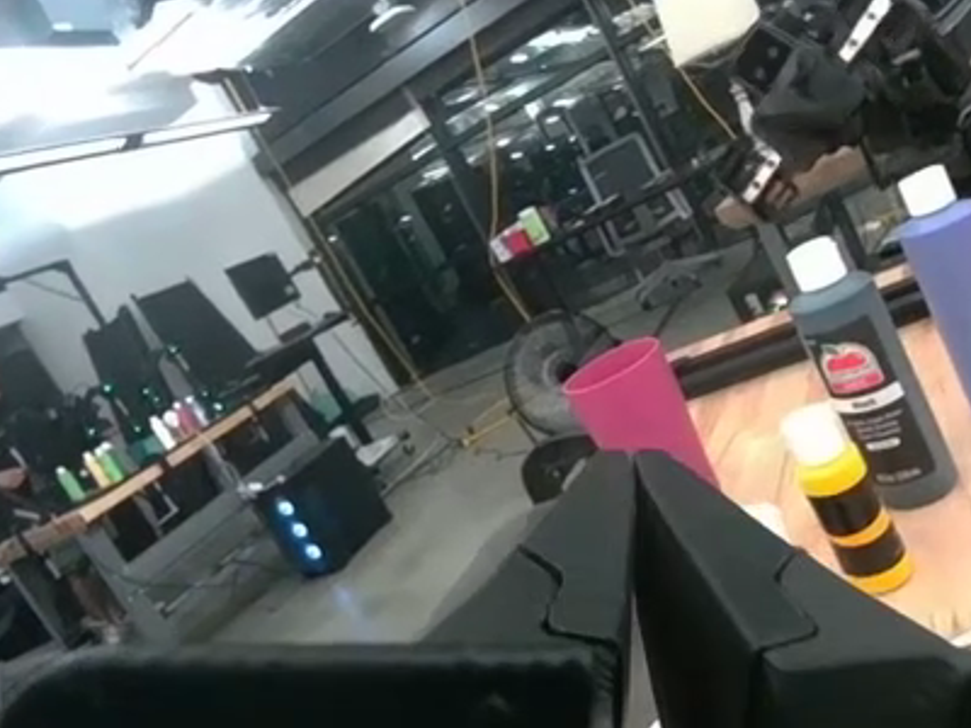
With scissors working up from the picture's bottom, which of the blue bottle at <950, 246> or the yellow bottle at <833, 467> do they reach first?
the yellow bottle
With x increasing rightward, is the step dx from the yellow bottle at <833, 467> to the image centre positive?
no
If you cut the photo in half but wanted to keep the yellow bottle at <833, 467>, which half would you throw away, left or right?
left
